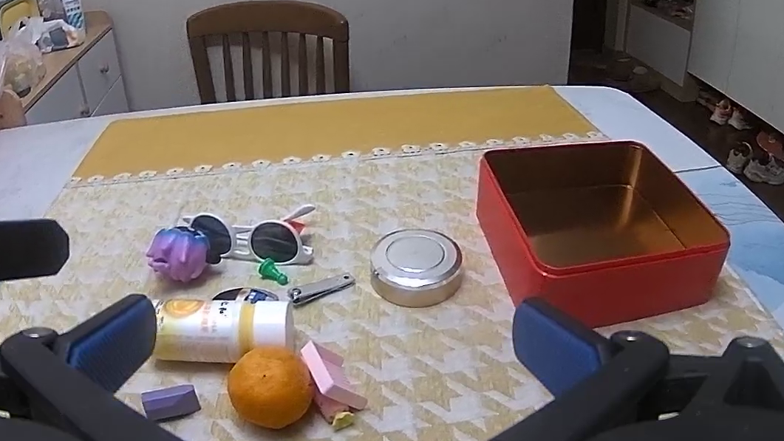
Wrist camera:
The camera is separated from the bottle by 14 in.
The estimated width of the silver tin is 3 in.
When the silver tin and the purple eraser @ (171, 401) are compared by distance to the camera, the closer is the purple eraser.
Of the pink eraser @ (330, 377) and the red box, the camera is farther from the red box.
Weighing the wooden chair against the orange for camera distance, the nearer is the orange.
